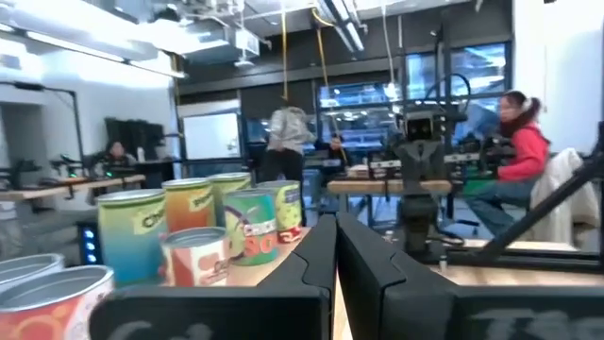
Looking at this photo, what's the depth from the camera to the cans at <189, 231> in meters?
0.32 meters.
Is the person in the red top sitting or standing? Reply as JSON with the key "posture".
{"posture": "sitting"}
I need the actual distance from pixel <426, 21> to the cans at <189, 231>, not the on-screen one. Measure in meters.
5.07 meters.
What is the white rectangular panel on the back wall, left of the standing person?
a whiteboard
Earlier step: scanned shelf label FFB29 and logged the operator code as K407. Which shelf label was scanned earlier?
FFB29
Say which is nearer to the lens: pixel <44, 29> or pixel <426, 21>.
Pixel <44, 29>.
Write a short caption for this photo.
Robot gripper in a busy workshop
